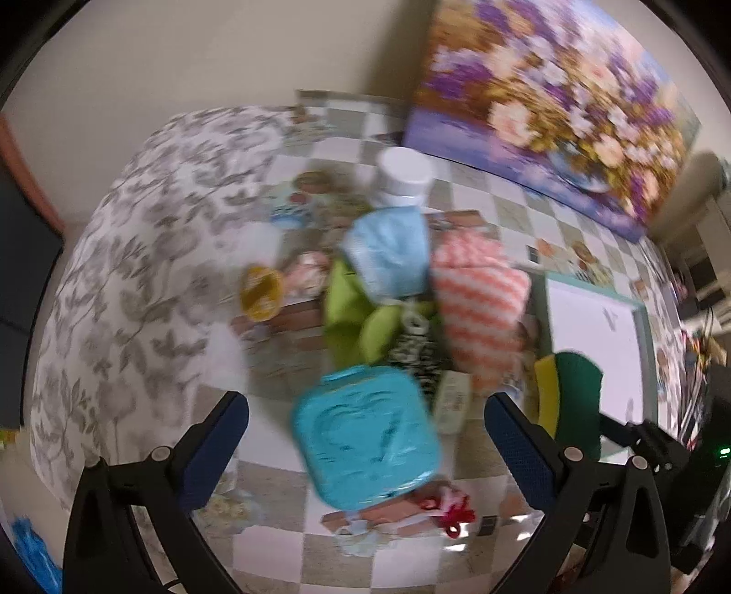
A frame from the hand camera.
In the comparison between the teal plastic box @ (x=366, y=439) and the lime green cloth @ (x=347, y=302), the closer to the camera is the teal plastic box.
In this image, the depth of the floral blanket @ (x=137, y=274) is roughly 25.0 cm.
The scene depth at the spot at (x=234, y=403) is 9.5 cm.
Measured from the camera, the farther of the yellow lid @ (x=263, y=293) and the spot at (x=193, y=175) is the spot at (x=193, y=175).
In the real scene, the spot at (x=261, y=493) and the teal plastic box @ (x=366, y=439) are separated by 13.6 cm, point to point.
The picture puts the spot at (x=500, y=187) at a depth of 36.7 cm.
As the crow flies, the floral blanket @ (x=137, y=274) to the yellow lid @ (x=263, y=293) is 18.2 cm.
